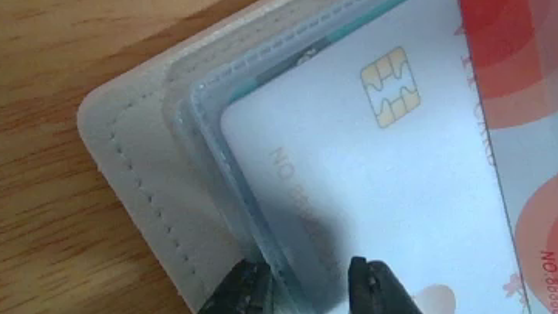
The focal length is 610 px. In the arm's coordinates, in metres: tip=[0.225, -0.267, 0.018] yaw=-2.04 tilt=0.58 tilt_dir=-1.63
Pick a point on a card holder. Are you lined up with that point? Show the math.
Card holder: pixel (146, 139)
Where the gripper would land: (305, 289)
Gap right in the image: about -0.023 m
Gap up in the image: about 0.027 m
Image right, in the arm's axes = (cos(yaw), sin(yaw)) = (cos(-2.04), sin(-2.04)) = (-0.452, -0.892)
Image up, in the arm's axes = (-sin(yaw), cos(yaw)) = (0.892, -0.452)
Move = gap right * image right + gap up * image up = -0.023 * (-0.452, -0.892) + 0.027 * (0.892, -0.452) = (0.034, 0.008) m
Goal = tip + move = (0.225, -0.267) + (0.034, 0.008) = (0.259, -0.259) m
Distance to move = sqrt(0.034^2 + 0.008^2) = 0.035 m
Lined up (within 0.02 m)? 0.035 >= 0.02, so no
